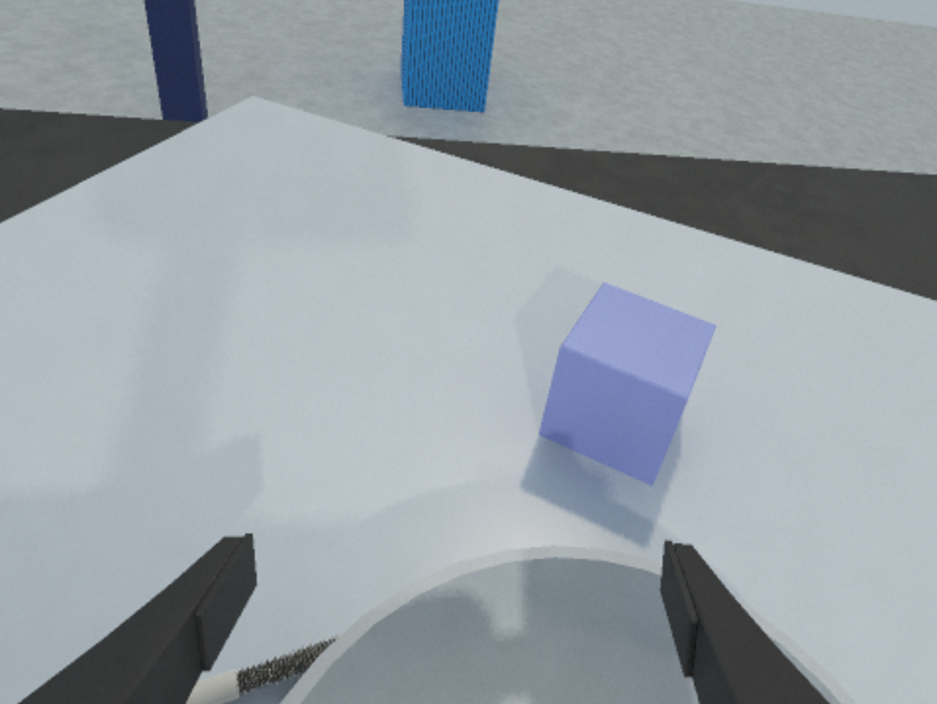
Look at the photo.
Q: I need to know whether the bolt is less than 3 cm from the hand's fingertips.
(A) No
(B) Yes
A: (A) No
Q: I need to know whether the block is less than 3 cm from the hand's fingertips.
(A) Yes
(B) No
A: (B) No
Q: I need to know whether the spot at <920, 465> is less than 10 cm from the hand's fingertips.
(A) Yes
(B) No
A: (B) No
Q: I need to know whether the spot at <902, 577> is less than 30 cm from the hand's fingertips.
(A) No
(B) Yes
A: (B) Yes
